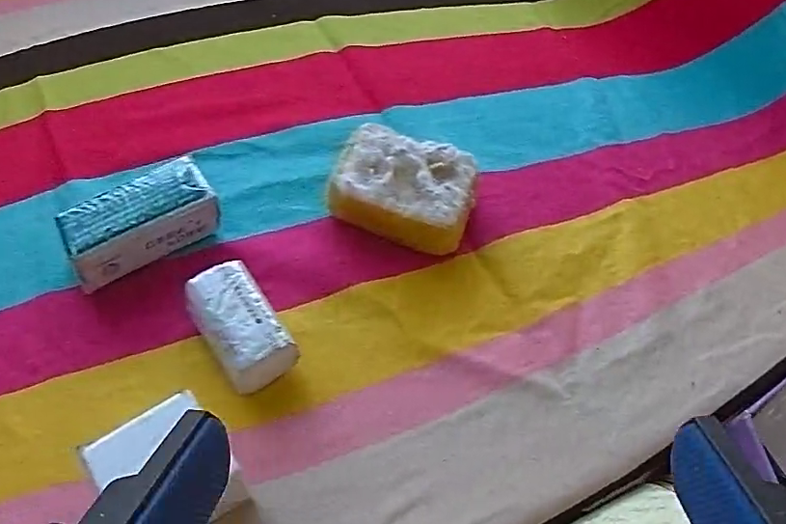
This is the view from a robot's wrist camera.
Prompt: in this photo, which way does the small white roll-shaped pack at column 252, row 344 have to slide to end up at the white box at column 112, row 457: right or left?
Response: left

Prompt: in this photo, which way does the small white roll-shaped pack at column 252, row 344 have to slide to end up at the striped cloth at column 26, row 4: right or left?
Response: left

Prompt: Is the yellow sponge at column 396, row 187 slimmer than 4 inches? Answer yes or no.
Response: yes

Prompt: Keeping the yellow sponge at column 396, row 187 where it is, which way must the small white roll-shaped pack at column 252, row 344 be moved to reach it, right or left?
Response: right

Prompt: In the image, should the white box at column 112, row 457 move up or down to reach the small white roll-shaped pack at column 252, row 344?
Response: up

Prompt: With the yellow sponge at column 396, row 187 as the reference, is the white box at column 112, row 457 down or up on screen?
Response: down

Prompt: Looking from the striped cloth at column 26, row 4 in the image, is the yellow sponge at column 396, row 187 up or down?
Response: down

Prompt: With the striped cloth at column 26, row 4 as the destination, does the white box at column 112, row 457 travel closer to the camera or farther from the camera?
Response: farther

